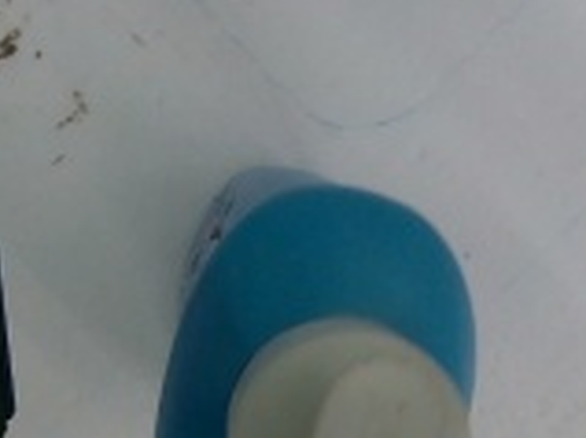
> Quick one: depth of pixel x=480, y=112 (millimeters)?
300 millimeters
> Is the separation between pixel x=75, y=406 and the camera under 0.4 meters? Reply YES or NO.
YES
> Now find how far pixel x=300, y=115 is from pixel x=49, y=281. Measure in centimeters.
10.9 centimeters
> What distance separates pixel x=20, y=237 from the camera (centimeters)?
28.3 centimeters
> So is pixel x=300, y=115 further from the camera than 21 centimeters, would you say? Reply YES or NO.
YES
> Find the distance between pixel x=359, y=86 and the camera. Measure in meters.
0.294 meters
